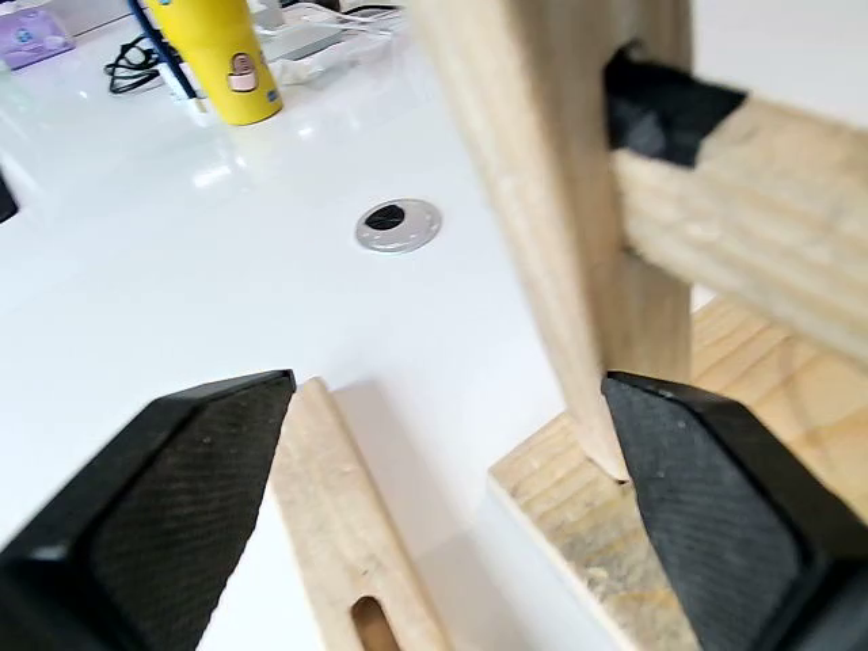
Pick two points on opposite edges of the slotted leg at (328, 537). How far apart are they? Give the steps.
Real span ≈ 3.4 cm
Edge pixels: (295, 553), (387, 511)
Span in the image = √((387 - 295)² + (553 - 511)²) = 101 px
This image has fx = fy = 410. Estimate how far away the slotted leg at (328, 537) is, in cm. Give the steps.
Distance = focal length × real span / span in the image = 410 × 3.4 / 101 = 13.8 cm
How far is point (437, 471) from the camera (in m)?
0.172
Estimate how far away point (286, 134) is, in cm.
38.7
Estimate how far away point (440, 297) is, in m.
0.231
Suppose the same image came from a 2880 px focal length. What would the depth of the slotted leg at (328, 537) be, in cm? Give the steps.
Distance = focal length × real span / span in the image = 2880 × 3.4 / 101 = 97.0 cm
